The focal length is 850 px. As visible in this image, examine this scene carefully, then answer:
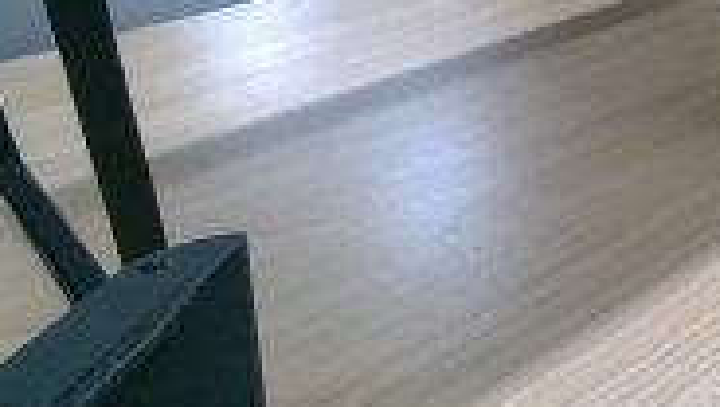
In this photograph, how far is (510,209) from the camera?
1.186 feet

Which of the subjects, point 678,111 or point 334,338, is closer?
point 334,338

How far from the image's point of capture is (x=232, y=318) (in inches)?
4.22

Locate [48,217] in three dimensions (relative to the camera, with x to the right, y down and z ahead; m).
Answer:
(-0.119, 0.006, 0.369)

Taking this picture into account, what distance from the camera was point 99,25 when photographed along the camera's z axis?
190 mm

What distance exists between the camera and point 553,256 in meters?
0.33

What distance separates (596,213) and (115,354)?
0.970 feet

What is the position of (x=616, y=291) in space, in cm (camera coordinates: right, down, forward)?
(9.6, 3.3, 30.8)

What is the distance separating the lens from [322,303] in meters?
0.32

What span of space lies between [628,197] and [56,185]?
253mm

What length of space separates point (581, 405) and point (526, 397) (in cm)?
1.8

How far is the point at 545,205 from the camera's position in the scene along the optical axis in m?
0.36

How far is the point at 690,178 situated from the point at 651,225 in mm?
43

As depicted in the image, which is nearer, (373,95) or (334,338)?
(334,338)

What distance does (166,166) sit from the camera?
41.9 cm

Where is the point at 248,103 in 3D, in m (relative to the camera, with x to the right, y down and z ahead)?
(-0.055, -0.052, 0.469)

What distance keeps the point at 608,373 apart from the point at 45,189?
0.27 metres

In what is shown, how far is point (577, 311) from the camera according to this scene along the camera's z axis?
30.3 centimetres

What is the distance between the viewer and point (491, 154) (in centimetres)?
40.0

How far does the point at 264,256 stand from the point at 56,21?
0.17m
